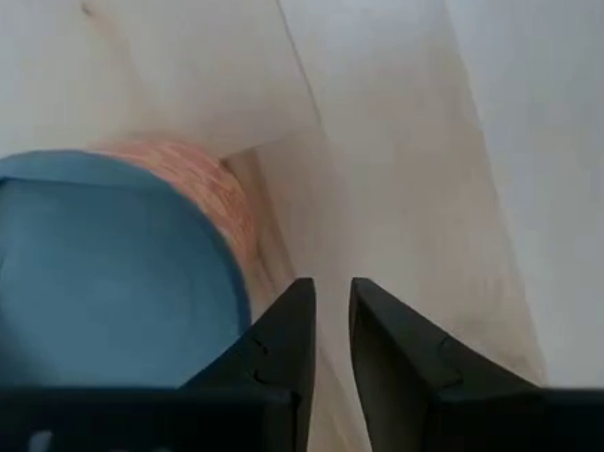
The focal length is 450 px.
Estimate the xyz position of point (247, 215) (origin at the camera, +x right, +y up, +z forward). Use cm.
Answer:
(-1.6, 0.3, 13.3)

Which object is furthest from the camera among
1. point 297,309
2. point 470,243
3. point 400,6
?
point 470,243

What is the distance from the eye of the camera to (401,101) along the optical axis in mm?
129

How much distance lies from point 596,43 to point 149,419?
148mm

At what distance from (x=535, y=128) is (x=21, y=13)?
0.148 m

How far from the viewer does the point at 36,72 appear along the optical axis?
12.3 cm

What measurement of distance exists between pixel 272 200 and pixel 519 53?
82mm

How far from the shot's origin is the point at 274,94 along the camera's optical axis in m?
0.127

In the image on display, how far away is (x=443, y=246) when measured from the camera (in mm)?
142

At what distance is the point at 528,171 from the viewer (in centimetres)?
13.6

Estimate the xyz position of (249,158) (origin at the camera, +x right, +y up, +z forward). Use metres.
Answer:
(-0.016, 0.020, 0.132)

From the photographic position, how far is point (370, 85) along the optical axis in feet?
0.419

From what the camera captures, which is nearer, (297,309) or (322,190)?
(297,309)

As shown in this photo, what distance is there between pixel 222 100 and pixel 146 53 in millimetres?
24

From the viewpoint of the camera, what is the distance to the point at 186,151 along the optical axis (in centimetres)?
12.4

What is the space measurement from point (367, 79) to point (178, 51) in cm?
5.3

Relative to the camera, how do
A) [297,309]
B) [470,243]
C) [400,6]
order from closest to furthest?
[297,309]
[400,6]
[470,243]

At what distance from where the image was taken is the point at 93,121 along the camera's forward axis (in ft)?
0.417

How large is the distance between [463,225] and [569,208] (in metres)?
0.033

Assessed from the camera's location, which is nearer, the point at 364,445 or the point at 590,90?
the point at 590,90

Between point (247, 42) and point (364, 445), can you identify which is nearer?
point (247, 42)

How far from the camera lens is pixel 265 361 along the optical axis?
0.066 meters

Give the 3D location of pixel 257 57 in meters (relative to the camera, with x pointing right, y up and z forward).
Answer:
(-0.012, 0.047, 0.124)
